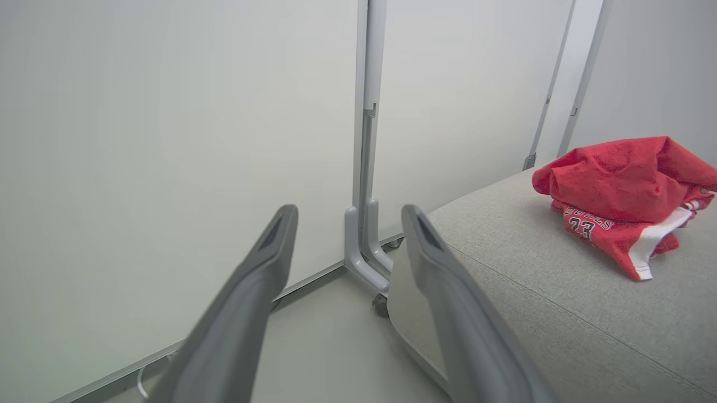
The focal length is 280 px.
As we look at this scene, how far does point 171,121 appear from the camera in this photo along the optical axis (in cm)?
41.0

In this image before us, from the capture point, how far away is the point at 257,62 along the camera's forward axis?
459 millimetres

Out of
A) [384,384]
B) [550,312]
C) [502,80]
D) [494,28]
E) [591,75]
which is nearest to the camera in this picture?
[550,312]

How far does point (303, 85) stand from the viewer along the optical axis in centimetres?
52.5

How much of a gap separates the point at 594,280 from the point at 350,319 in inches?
20.68

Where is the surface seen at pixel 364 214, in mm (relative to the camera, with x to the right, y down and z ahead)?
(18, 67, 773)

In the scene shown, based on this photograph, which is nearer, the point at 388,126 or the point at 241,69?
the point at 241,69

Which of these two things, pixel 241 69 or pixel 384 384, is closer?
pixel 241 69

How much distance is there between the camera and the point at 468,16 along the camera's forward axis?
2.440 ft

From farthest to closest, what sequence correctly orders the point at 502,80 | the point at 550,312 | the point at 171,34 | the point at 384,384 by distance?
the point at 502,80
the point at 384,384
the point at 171,34
the point at 550,312

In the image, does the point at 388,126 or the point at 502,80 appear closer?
the point at 388,126

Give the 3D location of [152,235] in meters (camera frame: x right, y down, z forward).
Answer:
(-0.343, 0.075, 0.444)

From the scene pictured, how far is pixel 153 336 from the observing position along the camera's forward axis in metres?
0.499

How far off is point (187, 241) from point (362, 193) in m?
0.416

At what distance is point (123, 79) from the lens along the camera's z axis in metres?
0.357

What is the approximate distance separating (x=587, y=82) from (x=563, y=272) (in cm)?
125.6

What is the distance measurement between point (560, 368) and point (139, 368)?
2.421 ft

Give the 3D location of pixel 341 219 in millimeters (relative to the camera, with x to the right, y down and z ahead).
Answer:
(-45, 74, 717)

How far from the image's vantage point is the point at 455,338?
0.060 meters

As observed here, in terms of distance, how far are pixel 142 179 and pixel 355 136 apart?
41.9cm

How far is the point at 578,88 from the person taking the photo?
1199 millimetres

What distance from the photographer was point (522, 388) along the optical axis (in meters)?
0.046

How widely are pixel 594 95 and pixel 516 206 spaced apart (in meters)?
1.098
